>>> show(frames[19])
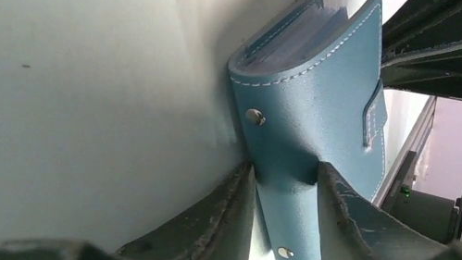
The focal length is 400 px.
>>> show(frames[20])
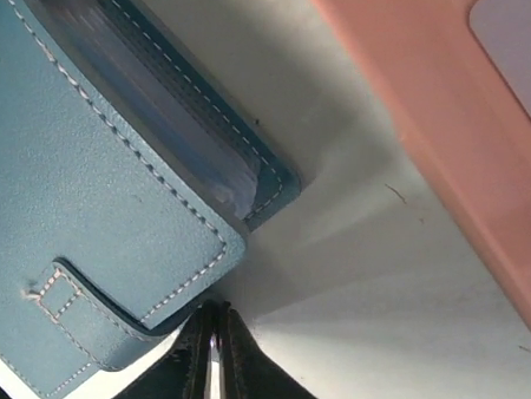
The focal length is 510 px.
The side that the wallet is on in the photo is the left.
